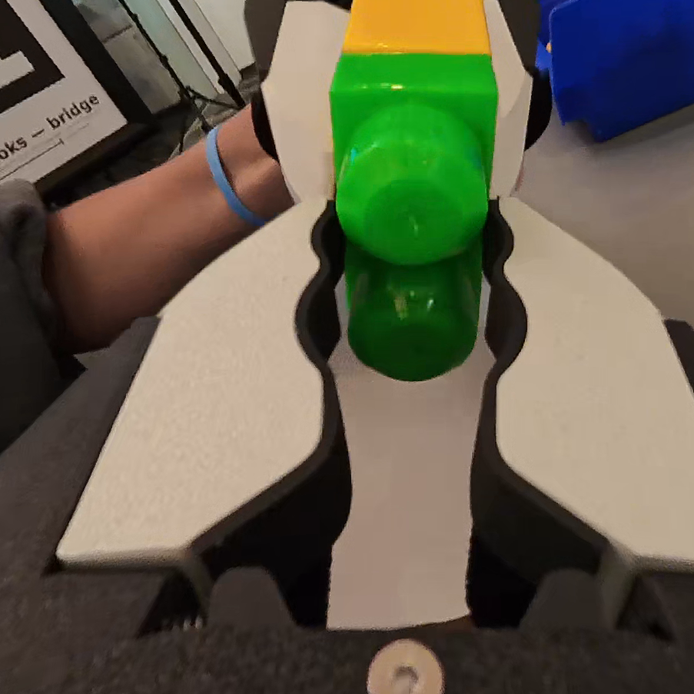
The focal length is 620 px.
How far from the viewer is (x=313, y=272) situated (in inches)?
4.04

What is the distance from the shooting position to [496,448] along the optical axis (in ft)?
0.244

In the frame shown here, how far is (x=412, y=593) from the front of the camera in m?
0.249

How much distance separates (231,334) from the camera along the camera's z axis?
9.3 centimetres

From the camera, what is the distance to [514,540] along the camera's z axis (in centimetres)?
7.4

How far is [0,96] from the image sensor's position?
588 mm

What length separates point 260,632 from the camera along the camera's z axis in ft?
0.190
